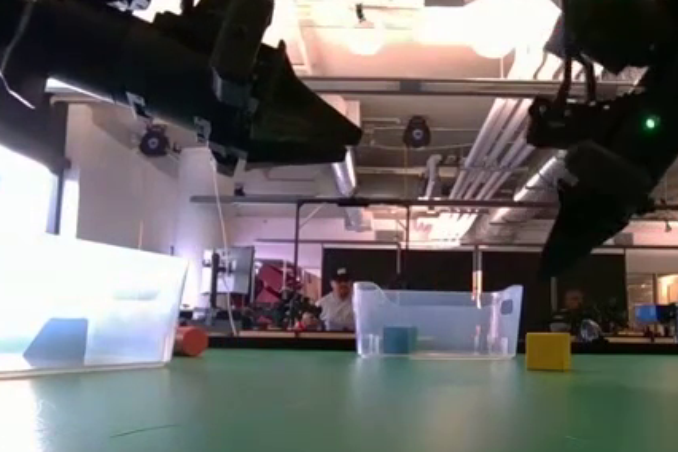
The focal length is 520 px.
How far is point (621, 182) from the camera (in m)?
0.319
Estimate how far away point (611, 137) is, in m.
0.383
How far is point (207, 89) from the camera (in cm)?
28.9
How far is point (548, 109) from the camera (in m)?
0.380
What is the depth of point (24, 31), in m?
0.303
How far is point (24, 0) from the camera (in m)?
0.332
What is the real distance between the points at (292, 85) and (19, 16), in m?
0.176
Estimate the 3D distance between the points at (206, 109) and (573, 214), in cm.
26.1
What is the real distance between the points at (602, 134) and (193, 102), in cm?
28.5
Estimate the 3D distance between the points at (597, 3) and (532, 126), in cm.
9.1
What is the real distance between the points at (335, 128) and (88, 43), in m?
0.154
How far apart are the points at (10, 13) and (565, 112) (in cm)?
36.9
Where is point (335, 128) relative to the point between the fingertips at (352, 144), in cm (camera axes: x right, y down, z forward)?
-1.0, -0.3, -3.0
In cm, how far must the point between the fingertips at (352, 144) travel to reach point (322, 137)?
3.9
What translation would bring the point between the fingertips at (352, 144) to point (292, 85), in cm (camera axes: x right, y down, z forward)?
-3.6, -2.6, -4.6
